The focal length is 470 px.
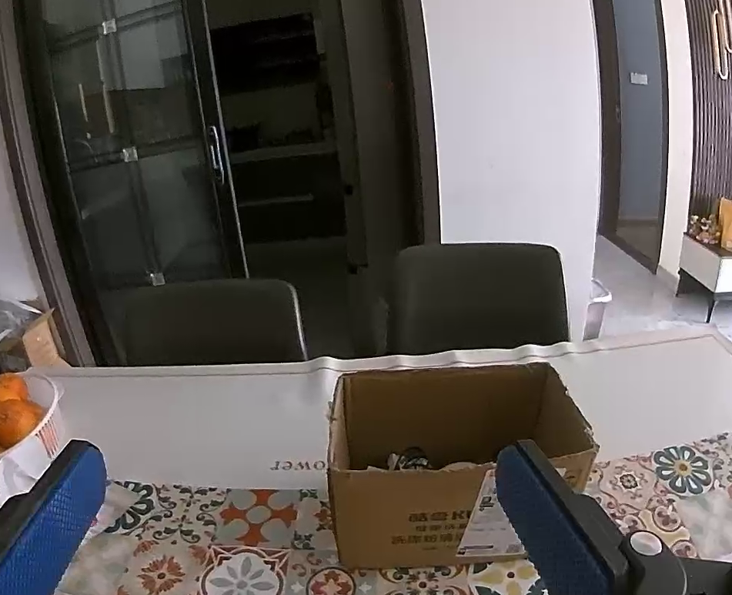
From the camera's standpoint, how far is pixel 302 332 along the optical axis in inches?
33.82

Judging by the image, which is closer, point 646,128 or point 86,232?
point 86,232

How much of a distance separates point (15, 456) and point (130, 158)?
1.47 metres

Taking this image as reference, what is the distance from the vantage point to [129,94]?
1.48 metres

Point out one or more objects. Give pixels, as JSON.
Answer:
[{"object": "open brown cardboard box", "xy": [459, 465]}]

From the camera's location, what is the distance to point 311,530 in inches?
19.13

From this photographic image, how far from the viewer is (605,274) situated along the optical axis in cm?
293.4

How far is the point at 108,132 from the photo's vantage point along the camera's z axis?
1.53 meters

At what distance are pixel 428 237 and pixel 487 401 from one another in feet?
3.74

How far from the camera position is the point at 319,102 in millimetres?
3224

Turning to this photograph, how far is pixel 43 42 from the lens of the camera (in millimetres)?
1329

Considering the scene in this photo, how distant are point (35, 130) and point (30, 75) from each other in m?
0.24

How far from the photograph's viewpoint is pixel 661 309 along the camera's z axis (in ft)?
7.93

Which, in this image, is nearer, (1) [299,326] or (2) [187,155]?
(1) [299,326]

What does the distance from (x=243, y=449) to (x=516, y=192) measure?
129.4 cm

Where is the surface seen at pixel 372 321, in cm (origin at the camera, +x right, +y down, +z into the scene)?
(2.6, 10.0, 199.2)

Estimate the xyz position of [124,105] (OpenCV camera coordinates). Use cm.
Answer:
(-87.3, -72.9, 148.8)

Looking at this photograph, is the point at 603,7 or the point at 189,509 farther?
the point at 603,7
